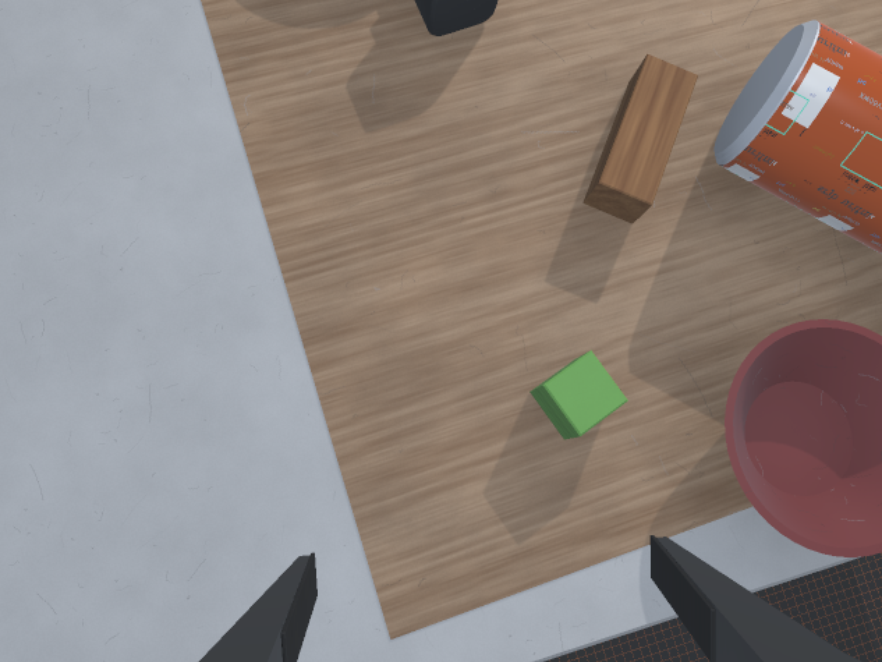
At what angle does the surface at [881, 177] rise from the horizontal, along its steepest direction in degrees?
49 deg
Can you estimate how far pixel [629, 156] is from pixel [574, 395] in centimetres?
12cm
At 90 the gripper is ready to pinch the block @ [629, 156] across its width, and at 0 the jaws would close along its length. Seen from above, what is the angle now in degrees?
65 deg
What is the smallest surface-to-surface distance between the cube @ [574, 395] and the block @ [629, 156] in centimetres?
8cm
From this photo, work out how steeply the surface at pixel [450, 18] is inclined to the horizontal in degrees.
90 deg
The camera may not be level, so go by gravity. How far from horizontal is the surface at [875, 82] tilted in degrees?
3 deg
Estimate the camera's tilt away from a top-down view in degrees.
13 deg
